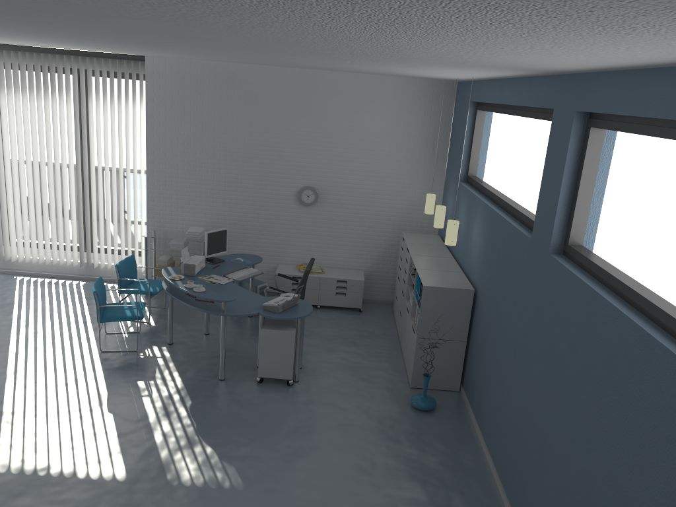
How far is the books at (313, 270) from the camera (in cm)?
825.1
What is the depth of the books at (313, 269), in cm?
825.3
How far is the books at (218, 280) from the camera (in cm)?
673.9
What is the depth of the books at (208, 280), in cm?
672.8
